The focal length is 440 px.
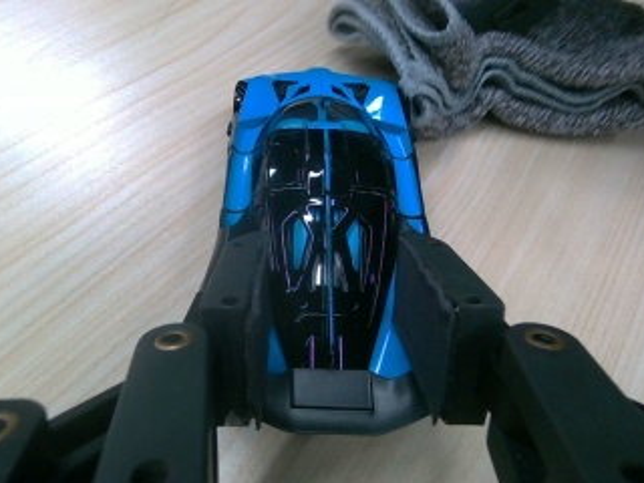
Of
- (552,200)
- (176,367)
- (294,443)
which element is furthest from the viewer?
(552,200)

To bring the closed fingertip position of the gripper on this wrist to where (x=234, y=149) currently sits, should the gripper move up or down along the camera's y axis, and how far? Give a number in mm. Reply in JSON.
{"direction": "up", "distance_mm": 37}

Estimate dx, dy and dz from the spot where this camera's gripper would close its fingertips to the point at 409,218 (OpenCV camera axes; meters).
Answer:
(0.022, -0.014, 0.007)

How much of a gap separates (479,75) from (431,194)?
0.05m

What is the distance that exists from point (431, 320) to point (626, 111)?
0.555 feet

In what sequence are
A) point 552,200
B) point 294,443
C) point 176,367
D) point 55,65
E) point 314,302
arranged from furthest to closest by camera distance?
point 55,65 → point 552,200 → point 294,443 → point 314,302 → point 176,367

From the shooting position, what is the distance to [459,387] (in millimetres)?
76

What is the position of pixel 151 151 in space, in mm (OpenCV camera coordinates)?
(-70, -37, 175)

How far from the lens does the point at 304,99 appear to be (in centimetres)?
15.9

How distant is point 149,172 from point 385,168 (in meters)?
0.10

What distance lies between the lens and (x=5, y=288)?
5.29 inches

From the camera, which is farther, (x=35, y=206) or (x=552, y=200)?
(x=552, y=200)

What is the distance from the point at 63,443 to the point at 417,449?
9.1 centimetres

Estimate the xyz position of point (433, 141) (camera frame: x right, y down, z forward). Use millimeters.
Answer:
(48, -43, 193)

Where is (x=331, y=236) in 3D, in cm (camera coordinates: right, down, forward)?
(0.2, -0.1, 9.9)

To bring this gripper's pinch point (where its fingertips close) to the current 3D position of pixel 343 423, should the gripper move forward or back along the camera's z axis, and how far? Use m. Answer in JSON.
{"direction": "back", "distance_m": 0.029}

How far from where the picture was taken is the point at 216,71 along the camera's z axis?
0.21m

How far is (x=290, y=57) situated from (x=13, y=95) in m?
0.13

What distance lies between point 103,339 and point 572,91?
201 millimetres

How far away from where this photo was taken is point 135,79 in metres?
0.20

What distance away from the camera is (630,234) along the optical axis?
0.560 feet

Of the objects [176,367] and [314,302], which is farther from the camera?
[314,302]

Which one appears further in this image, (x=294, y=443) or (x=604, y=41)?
(x=604, y=41)

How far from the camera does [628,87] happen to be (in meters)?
0.19

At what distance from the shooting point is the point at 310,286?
0.311 feet

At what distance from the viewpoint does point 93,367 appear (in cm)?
12.3

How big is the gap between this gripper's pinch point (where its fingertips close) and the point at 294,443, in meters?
0.05
